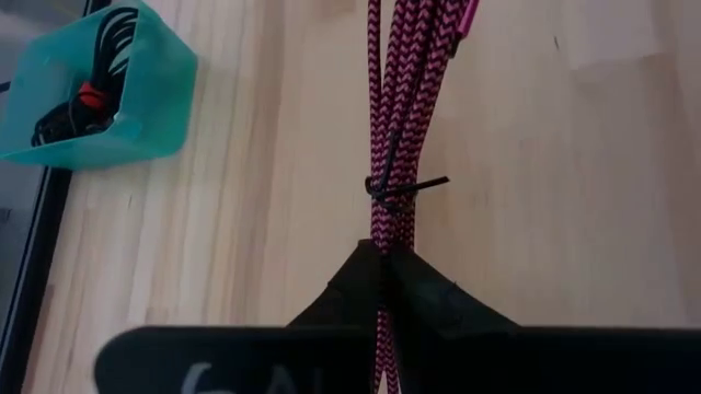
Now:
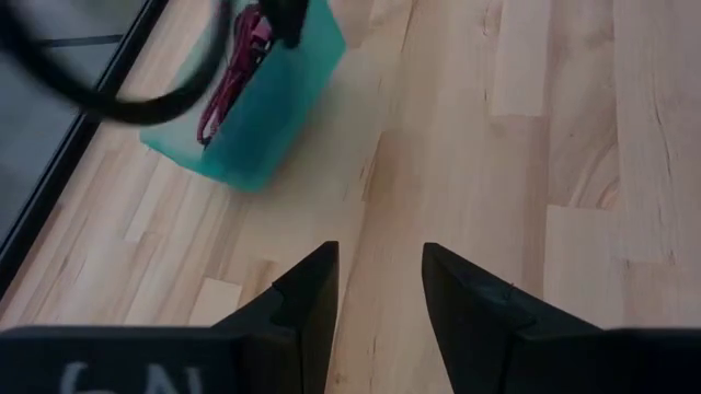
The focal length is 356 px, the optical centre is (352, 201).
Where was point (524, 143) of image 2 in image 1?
[635, 104]
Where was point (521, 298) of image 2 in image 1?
on the gripper
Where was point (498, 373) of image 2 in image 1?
on the gripper
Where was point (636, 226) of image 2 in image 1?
out of view
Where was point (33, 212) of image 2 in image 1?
[23, 302]
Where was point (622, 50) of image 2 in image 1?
out of view
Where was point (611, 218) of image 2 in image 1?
out of view
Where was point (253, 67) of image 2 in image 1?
moved
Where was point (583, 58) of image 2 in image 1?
out of view
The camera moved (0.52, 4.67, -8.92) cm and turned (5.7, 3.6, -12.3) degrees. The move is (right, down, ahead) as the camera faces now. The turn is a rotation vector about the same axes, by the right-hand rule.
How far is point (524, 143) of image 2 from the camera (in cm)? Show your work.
Same point in image 1: (635, 104)
Lens distortion: small
Corrected for the turn = (635, 104) rotated by (-5.7, -3.6, 12.3) degrees = (606, 200)
Shift in x = 606 - 524 = 82 px
Pixels from centre = 606 - 352 = 254 px
Depth = (focal length * move right - pixels from centre * move ahead) / shift = (356 * 0.52 - 254 * (-8.92)) / 82 = (185.12 - (-2265.68)) / 82 = 2450.8 / 82 = 29.9 cm
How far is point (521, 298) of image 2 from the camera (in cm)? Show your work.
Same point in image 1: it moves with the camera, so can't triangulate
Depth ≈ 7.1 cm
